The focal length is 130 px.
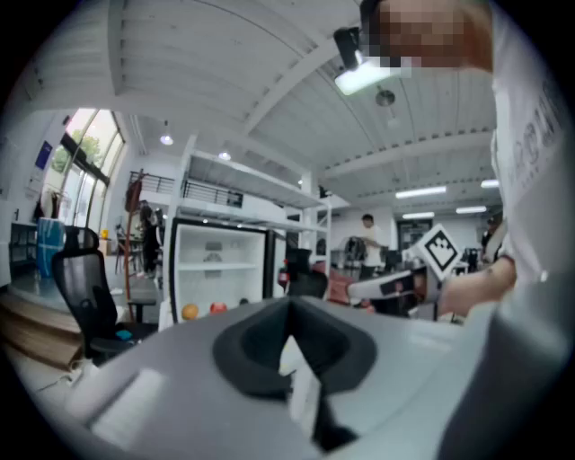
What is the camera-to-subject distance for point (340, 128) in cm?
165.4

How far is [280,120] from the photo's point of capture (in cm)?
161.1

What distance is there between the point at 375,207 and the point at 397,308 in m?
5.50

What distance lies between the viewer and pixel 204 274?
620mm

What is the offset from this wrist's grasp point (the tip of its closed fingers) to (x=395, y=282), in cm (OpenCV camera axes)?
(14.8, 2.3, 5.0)

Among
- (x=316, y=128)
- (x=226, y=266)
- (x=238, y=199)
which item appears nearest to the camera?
(x=226, y=266)

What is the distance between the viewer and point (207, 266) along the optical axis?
0.49 metres

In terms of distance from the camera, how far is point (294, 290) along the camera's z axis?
860 millimetres

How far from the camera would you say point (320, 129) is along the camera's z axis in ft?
5.70

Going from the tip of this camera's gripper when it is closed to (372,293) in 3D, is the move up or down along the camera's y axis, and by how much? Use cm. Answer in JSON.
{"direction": "down", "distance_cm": 4.2}

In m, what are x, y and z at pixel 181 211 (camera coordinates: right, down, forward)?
(-1.001, -0.177, 1.076)

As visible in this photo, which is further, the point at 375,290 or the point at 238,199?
the point at 238,199

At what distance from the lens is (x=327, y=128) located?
5.512 feet

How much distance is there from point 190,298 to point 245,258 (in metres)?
0.37

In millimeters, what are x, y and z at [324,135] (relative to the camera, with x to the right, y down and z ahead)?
(569, -1500, 1839)

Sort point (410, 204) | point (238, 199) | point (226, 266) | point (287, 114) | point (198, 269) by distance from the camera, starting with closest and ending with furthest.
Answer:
point (198, 269) < point (226, 266) < point (287, 114) < point (410, 204) < point (238, 199)

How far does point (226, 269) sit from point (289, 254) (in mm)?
461

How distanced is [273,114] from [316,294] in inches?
83.30

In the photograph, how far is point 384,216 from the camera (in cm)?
438.4

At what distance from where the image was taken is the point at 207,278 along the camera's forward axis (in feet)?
2.07

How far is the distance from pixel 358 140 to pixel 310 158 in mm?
973

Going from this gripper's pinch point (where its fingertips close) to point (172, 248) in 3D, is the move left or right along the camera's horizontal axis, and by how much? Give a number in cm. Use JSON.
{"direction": "left", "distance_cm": 41.2}

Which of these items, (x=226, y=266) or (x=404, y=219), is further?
(x=404, y=219)

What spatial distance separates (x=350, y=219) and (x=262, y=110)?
4.75m

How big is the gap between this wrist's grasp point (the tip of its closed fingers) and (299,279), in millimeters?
811

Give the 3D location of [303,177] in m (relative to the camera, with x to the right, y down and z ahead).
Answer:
(0.299, -1.083, 2.649)
